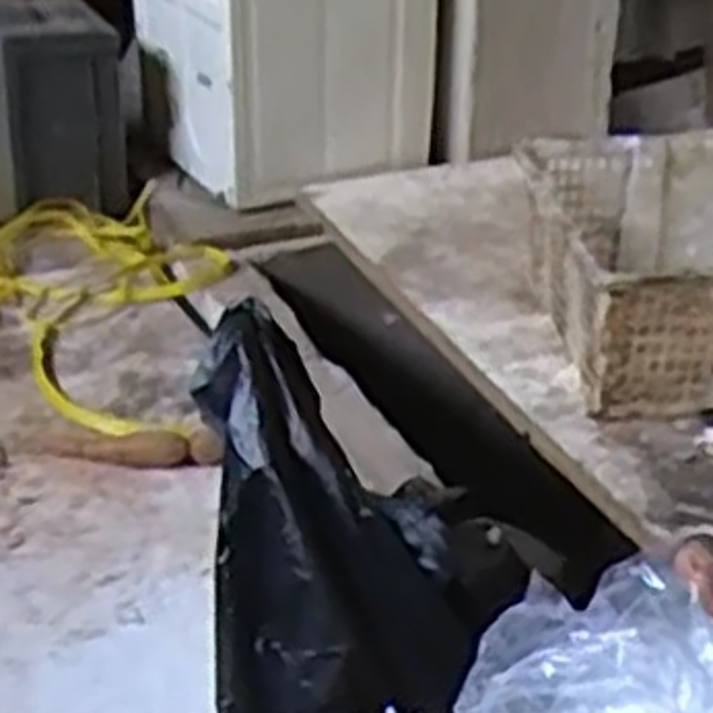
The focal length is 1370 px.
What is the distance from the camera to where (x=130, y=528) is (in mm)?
1203

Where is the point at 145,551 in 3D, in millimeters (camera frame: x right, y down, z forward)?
(-182, 168, 1180)

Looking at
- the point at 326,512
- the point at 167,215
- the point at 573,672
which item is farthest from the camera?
the point at 167,215

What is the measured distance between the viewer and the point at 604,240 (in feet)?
5.071

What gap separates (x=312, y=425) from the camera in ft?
3.077

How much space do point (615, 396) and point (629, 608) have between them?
723mm

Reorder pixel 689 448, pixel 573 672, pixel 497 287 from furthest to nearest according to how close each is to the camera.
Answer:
1. pixel 497 287
2. pixel 689 448
3. pixel 573 672

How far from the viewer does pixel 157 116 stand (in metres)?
2.023

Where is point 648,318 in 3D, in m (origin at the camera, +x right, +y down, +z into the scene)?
(0.270, -0.035, 1.258)

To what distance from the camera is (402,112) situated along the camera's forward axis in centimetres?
181.6

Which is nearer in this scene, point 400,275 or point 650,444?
point 650,444

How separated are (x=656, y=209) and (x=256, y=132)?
0.530 m

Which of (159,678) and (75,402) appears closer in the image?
(159,678)

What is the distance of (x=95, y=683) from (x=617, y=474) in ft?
1.624

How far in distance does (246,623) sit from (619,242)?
0.786 meters

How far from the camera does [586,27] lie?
1.869 metres

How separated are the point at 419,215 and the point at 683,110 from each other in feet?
2.471

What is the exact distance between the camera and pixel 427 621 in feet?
2.954

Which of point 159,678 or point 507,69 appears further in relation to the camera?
point 507,69

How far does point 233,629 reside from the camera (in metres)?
0.928

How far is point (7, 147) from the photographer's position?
5.811ft

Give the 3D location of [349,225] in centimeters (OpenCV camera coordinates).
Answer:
(-0.8, -15.8, 167.0)

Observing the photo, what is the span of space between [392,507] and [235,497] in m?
0.104
